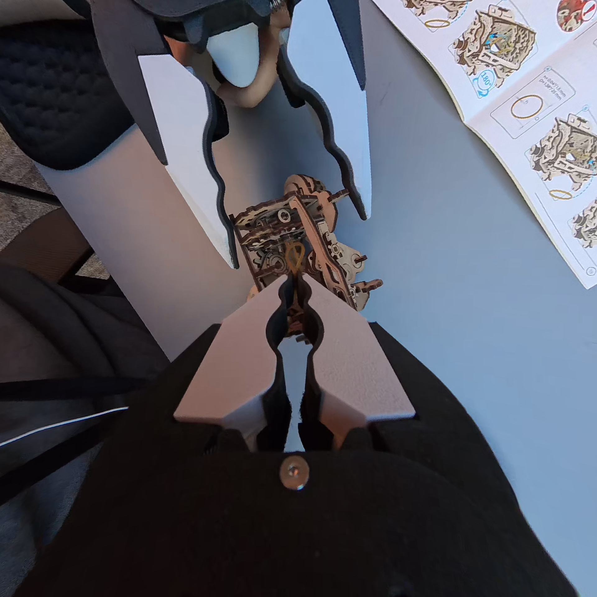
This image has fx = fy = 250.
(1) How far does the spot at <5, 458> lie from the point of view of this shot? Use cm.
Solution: 15.5 cm
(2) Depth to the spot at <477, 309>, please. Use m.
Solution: 0.197 m
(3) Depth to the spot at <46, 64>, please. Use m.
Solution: 0.200 m
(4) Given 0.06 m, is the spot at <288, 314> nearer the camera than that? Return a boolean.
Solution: False
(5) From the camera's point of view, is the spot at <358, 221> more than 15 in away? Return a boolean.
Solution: False
